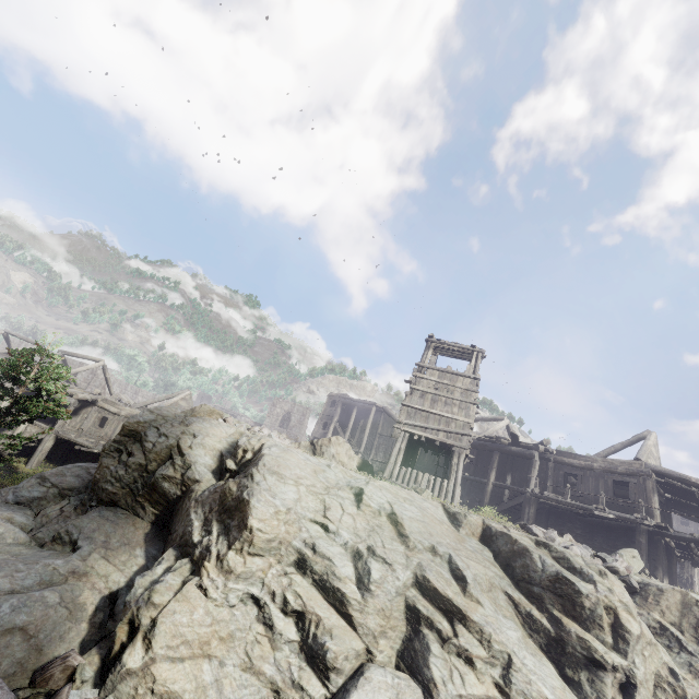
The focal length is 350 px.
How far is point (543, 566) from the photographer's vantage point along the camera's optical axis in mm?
9367

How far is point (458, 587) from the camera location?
846 cm

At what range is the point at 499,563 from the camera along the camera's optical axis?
33.3ft

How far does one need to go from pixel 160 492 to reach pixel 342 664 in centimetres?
792

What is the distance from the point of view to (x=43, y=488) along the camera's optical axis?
13.5 m

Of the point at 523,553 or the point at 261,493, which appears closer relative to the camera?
the point at 261,493

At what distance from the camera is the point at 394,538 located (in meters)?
9.12

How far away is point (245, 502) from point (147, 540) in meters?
4.94

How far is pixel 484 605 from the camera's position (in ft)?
27.0

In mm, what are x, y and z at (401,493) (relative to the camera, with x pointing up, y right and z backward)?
(-4601, 1662, -11195)

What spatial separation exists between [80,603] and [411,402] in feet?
47.6

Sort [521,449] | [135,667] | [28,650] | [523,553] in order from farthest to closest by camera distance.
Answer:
1. [521,449]
2. [523,553]
3. [28,650]
4. [135,667]

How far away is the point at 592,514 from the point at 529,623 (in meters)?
11.0

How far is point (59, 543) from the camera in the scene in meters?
10.5

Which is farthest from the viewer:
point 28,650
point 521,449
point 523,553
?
point 521,449

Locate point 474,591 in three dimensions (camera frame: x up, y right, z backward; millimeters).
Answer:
(-5754, 2974, -8312)

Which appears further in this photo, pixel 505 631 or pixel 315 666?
pixel 505 631

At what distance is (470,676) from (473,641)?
1.97ft

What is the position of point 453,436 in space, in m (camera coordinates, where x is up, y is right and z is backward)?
(-4.31, 5.18, -17.34)

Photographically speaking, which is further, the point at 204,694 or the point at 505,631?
the point at 505,631

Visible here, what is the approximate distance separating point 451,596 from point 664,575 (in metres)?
18.3

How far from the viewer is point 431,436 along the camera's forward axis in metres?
17.5

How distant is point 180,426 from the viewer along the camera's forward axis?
14055 millimetres
